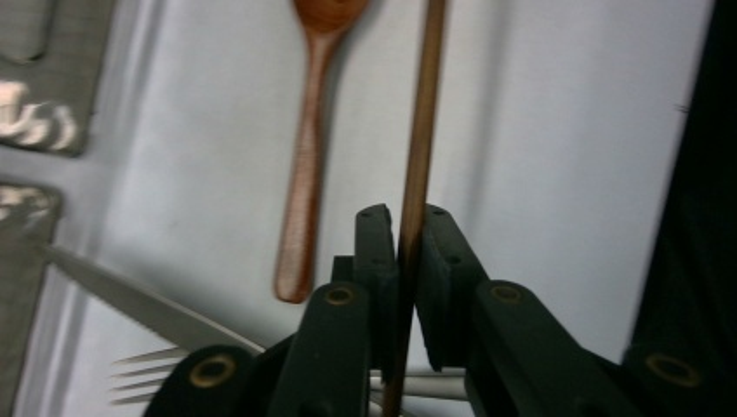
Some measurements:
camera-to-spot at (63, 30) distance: 16.1 centimetres
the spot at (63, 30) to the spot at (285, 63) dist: 9.4 centimetres
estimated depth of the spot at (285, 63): 17.4 centimetres
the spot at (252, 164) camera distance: 17.5 centimetres
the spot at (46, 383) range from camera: 18.5 centimetres
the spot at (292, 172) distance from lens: 16.6 centimetres
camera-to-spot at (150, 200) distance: 18.1 centimetres
